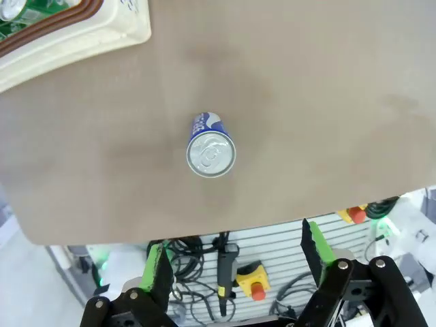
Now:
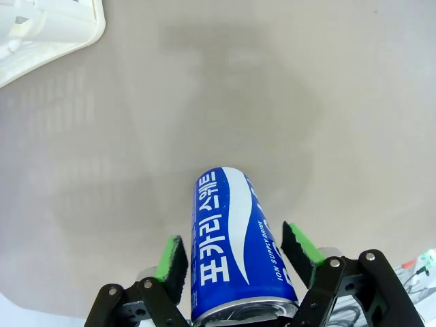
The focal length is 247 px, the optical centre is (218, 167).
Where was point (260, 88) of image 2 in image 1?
[228, 70]
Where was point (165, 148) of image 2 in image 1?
[177, 99]
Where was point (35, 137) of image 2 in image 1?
[99, 91]
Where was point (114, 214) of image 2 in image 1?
[142, 140]
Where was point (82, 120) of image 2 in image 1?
[132, 82]
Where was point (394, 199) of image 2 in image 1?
[322, 144]
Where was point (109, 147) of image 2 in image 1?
[146, 98]
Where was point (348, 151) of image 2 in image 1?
[281, 107]
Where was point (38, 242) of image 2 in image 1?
[80, 166]
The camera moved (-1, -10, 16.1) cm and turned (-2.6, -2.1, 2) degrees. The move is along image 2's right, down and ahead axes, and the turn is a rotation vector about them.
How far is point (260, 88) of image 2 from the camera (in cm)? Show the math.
In image 1: (228, 70)
Lens distortion: too large to triangulate
Estimated depth ≈ 17.8 cm
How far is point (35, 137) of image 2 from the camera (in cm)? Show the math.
In image 1: (99, 91)
Lens distortion: too large to triangulate
Estimated depth ≈ 18.1 cm
